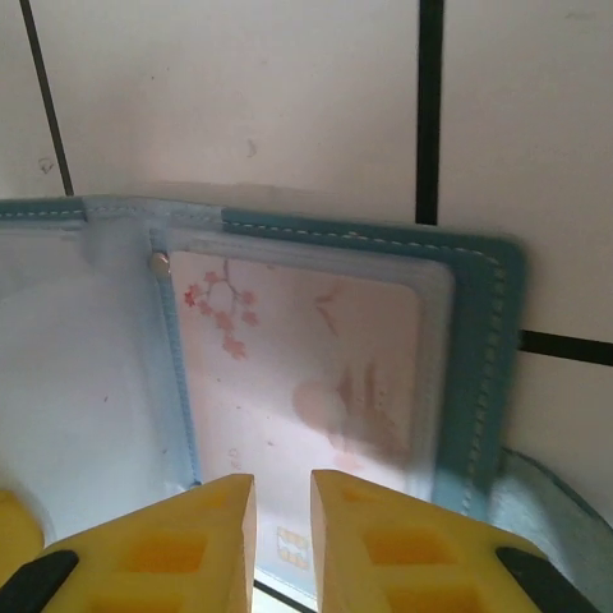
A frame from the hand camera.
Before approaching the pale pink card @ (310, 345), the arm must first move one centimetre to the right and two centimetres up.
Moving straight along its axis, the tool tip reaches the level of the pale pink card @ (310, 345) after two centimetres.
